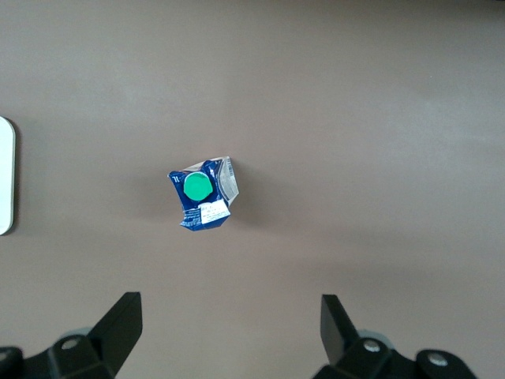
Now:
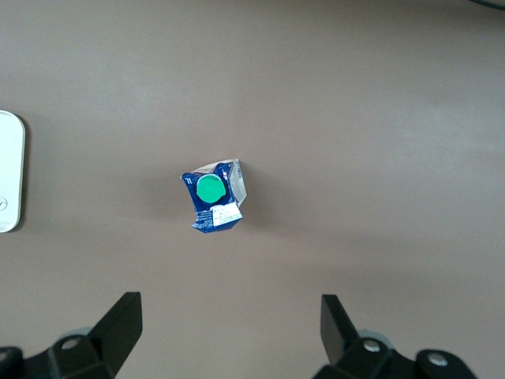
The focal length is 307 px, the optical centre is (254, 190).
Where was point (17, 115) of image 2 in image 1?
[6, 118]
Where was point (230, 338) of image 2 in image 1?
[226, 335]
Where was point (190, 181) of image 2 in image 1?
[177, 180]
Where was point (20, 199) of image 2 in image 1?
[12, 202]
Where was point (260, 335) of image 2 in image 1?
[257, 332]
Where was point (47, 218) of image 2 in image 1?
[40, 220]
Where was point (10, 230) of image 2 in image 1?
[4, 234]
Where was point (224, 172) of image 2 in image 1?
[211, 169]
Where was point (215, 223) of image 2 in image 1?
[203, 220]
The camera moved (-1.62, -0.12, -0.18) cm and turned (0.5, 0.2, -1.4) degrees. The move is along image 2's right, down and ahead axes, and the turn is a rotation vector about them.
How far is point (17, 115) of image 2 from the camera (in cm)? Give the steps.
Same point in image 1: (6, 118)
Lens distortion: small
Without the rotation = (6, 118) rotated by (-0.5, -0.2, 1.4) degrees = (7, 115)
Parallax in x = 7 − 17 = -10 px
Pixels from centre = 7 − 254 = -247 px
Depth = (focal length × move right − pixels from centre × move ahead) / parallax = (307 × (-1.62) − (-247) × (-0.18)) / (-10) = (-497.34 − 44.46) / (-10) = -541.8 / (-10) = 54.2 cm
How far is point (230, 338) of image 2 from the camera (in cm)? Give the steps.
Same point in image 1: (226, 335)
Lens distortion: small
Without the rotation = (226, 335) rotated by (-0.5, -0.2, 1.4) degrees = (221, 338)
Parallax in x = 221 − 230 = -9 px, too small to triangulate
Depth by eye ≈ 59.5 cm
